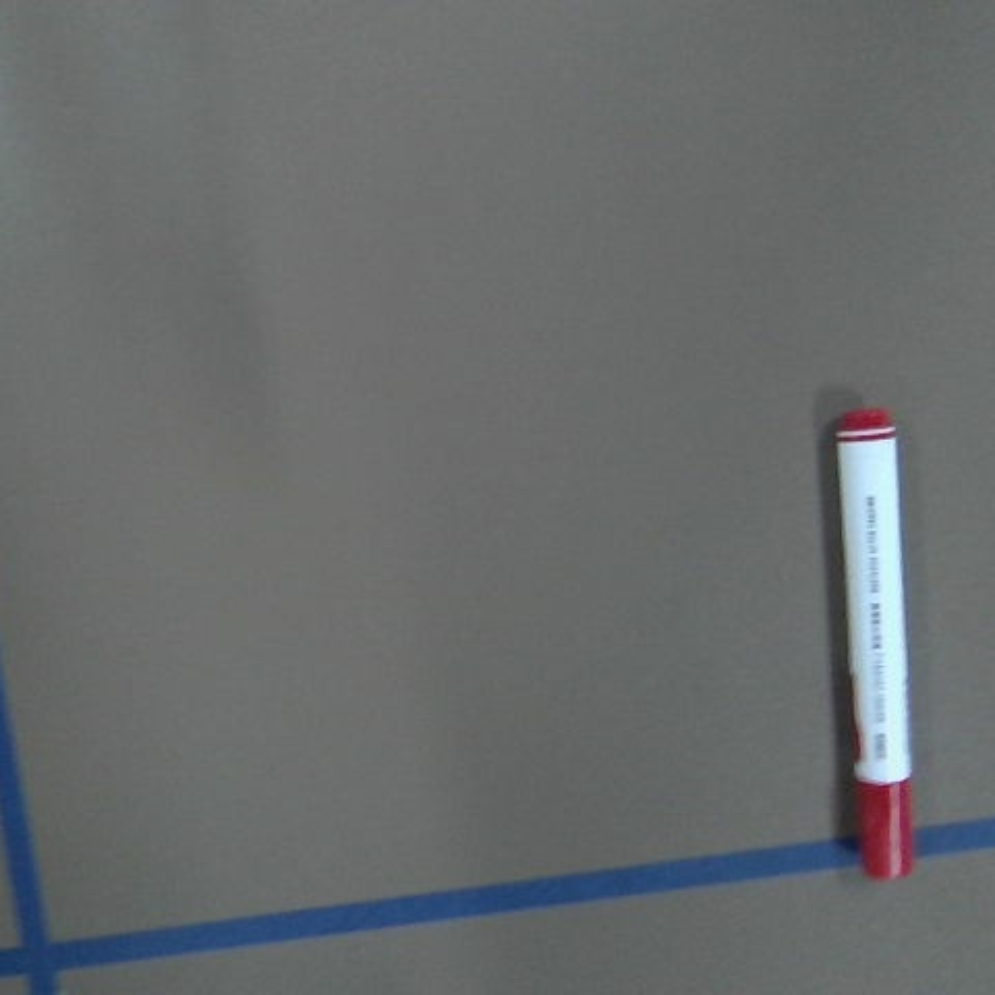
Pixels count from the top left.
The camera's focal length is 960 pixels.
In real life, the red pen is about 15.3 centimeters long.
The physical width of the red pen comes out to 1.6 centimeters.
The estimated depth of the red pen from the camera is 29.7 centimeters.
